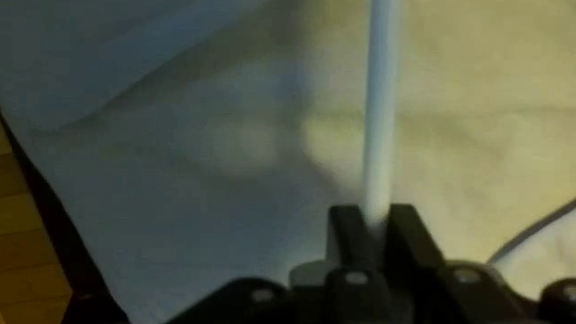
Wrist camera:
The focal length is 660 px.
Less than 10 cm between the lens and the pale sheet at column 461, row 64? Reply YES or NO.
NO
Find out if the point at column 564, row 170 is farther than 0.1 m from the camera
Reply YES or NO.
YES
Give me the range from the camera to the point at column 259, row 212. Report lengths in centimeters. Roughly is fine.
23 cm
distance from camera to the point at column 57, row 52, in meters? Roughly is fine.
0.20 m
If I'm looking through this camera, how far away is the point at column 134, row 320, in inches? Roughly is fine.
11 in
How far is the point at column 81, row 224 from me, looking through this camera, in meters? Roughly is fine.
0.25 m
